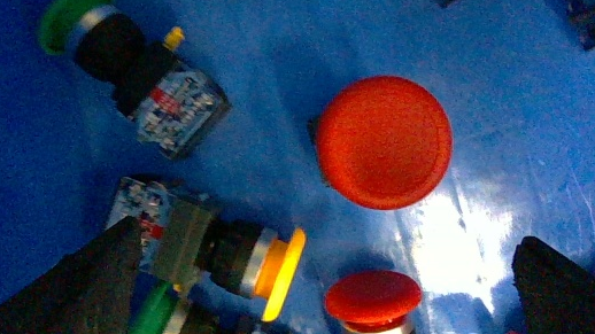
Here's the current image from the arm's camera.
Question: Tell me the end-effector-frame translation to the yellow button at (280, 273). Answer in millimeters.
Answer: 9 mm left, then 56 mm down, then 41 mm forward

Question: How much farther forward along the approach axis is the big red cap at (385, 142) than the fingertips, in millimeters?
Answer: Around 30 mm

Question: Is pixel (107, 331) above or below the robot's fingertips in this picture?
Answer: Below

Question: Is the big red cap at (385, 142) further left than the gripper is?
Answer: Nope

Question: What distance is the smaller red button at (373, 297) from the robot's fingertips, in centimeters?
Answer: Around 8.2 cm

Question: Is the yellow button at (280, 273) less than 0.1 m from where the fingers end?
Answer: Yep

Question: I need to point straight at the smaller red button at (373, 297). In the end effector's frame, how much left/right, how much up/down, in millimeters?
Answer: 25 mm right, then 67 mm down

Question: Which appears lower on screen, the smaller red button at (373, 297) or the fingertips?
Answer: The smaller red button at (373, 297)

